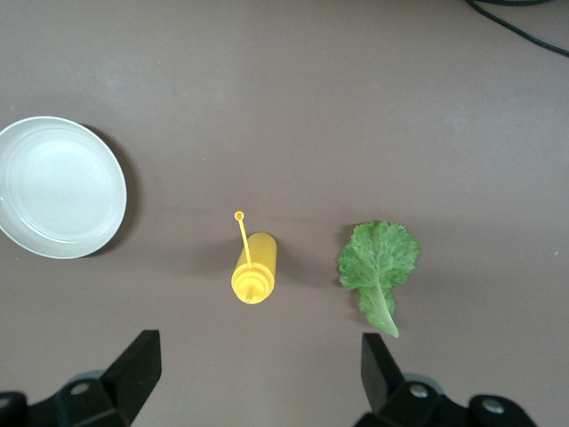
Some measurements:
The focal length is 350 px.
Operator: Locate the tape with one point. Return JSON.
Robot: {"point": null}
Operator: Now find how far the spot at column 22, row 311 is from the green lettuce leaf at column 378, row 257. (Unit: centimeters) Return JSON.
Robot: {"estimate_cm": 55.8}
Operator: The spot at column 456, row 126 or the yellow squeeze bottle: which one is farther away from the camera? Return JSON.
Robot: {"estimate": "spot at column 456, row 126"}
Operator: Give a pixel on the beige plate, and its distance along the optical axis in centimeters. Return JSON.
Robot: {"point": [59, 187], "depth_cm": 49.0}
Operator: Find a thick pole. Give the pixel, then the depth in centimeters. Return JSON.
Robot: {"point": null, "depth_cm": null}
